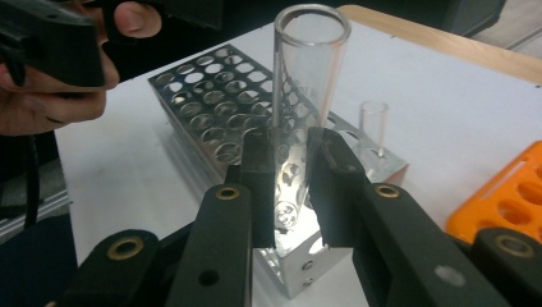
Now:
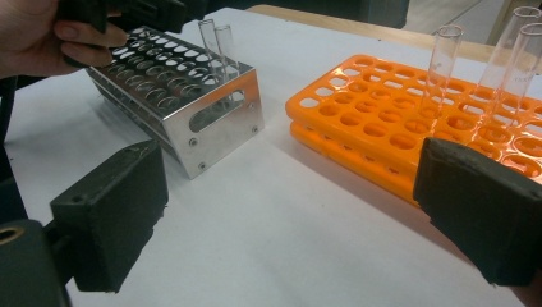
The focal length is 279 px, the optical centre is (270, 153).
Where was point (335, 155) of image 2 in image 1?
out of view
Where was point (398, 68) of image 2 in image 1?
out of view
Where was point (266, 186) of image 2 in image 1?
out of view
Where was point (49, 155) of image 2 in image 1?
[111, 206]
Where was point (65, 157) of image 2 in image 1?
[129, 215]
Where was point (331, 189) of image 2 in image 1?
out of view
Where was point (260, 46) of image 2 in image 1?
[362, 74]
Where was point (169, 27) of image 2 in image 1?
moved
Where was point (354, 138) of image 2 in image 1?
out of view
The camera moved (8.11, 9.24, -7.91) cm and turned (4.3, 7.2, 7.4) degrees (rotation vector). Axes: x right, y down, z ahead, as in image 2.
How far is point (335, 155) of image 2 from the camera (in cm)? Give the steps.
In image 1: out of view, so can't triangulate
Depth by eye ~ 24.3 cm
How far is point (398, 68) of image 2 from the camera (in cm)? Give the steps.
In image 1: out of view, so can't triangulate
Depth by eye ~ 27.8 cm
